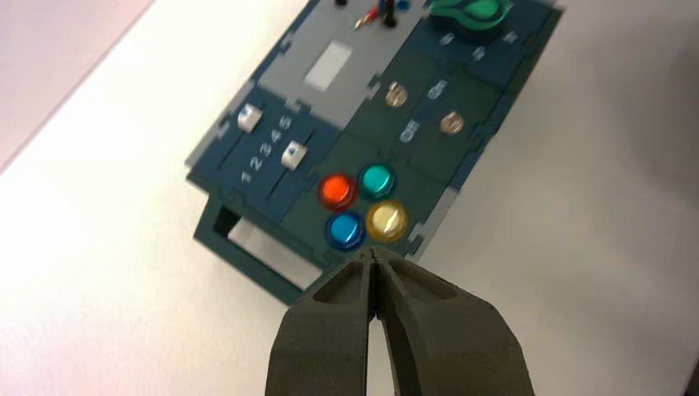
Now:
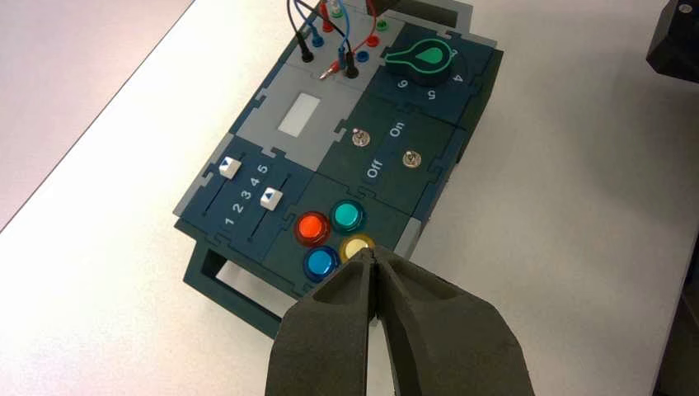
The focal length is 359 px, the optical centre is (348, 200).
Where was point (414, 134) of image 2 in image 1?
[455, 97]
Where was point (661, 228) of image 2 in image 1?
out of view
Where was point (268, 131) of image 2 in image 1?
[293, 81]
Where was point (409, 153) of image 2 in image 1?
[448, 117]
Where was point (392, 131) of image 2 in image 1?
[432, 91]
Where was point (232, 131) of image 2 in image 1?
[253, 77]
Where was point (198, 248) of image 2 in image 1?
[210, 204]
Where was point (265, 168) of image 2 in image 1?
[287, 122]
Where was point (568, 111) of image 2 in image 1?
[621, 86]
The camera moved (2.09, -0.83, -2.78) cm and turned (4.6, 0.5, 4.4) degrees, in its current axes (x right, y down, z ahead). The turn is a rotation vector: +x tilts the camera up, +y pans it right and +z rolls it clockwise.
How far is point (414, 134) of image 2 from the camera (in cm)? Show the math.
Match in image 1: (455, 97)
Lens distortion: small
With the camera's turn undone = (455, 97) rotated by (-4.6, -0.5, -4.4) degrees = (443, 120)
Parallax in x = 443 - 414 = 29 px
Pixels from centre = 443 - 348 = 95 px
Depth = (focal length * move right - pixels from centre * move ahead) / parallax = (359 * 2.09 - 95 * (-2.78)) / 29 = (750.31 - (-264.1)) / 29 = 1014.41 / 29 = 35.0 cm
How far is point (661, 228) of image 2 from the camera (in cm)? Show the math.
Match in image 1: out of view, so can't triangulate
Depth by eye ≈ 36.5 cm
